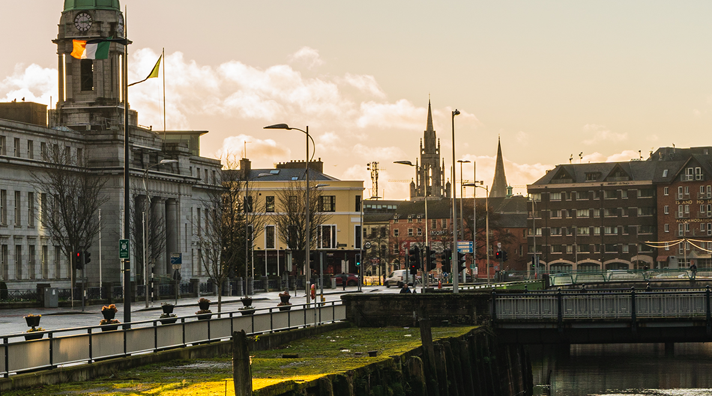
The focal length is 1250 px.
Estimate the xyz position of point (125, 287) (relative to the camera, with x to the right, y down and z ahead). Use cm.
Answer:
(-803, 311, 4329)

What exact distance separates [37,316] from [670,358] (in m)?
53.7

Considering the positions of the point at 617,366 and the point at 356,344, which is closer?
the point at 356,344

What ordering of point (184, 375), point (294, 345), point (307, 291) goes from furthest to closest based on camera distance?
point (307, 291) → point (294, 345) → point (184, 375)

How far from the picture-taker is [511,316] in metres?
52.2

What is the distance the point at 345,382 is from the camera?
29.5 m

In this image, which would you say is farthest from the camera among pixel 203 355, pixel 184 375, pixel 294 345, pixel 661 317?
pixel 661 317

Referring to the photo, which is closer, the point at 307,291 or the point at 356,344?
the point at 356,344

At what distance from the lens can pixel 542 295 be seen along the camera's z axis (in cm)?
5178

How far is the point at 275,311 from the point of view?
43.9 metres

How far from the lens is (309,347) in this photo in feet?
133

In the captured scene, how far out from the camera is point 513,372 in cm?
5932

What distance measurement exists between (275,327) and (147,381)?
15.1 metres

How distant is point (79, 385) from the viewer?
2627cm

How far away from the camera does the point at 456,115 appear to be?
67.9 meters

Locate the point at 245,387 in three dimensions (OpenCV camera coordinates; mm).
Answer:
(-1954, 3358, 22163)

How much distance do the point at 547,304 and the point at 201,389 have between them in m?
28.5

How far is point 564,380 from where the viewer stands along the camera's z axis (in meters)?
68.6

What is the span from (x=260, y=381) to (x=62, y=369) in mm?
4237

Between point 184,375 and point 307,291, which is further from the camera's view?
point 307,291

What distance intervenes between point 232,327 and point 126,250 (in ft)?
41.6

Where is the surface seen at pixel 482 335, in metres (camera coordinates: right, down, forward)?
(4.92, 5.35, 49.29)

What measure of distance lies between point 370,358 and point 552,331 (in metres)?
17.9
